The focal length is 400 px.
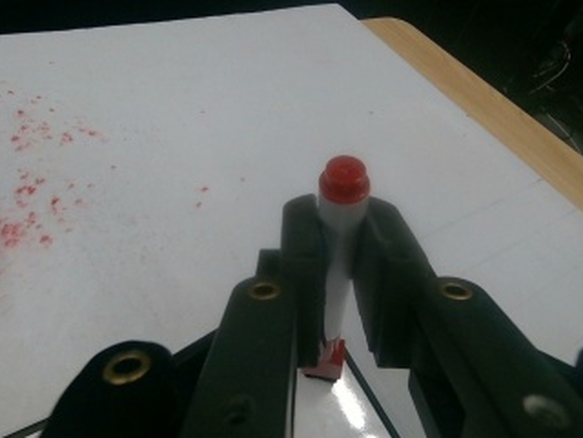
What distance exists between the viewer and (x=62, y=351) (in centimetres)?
16.5

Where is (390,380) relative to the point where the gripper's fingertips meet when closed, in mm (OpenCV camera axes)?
(32, 66, 65)

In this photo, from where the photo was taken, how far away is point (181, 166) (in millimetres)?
240

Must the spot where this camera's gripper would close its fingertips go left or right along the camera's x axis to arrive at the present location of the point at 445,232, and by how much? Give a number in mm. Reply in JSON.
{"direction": "right", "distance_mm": 82}

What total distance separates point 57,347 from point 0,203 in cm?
8.8

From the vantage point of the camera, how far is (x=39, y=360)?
0.161 meters

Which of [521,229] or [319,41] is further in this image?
[319,41]

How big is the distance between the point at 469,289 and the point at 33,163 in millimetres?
238

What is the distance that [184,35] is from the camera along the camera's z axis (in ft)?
1.087

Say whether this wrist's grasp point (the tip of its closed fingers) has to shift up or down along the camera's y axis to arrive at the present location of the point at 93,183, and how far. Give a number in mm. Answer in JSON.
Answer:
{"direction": "up", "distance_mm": 26}

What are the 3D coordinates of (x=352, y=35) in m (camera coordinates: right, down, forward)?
(0.059, -0.177, 0.380)

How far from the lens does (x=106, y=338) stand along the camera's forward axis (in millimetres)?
171

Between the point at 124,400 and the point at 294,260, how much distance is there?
3.8 centimetres

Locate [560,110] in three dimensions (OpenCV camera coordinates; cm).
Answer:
(111.5, -45.0, 159.6)

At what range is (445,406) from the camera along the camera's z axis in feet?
0.211

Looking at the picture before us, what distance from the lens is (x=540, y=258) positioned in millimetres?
238

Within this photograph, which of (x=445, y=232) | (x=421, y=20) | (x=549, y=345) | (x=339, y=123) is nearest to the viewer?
(x=549, y=345)

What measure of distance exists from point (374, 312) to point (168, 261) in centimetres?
14.1

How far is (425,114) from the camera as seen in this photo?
1.036 ft

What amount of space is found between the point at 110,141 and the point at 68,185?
0.040 m

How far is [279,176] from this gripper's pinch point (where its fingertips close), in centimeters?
14.1

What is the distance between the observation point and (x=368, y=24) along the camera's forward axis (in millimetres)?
435

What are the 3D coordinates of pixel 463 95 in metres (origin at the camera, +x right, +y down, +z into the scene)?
(0.165, -0.118, 0.372)

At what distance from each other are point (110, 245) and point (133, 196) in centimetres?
3.4

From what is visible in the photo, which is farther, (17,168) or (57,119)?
(57,119)

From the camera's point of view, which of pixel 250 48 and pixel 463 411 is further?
pixel 250 48

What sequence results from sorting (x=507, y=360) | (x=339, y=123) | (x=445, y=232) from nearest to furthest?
(x=507, y=360)
(x=445, y=232)
(x=339, y=123)
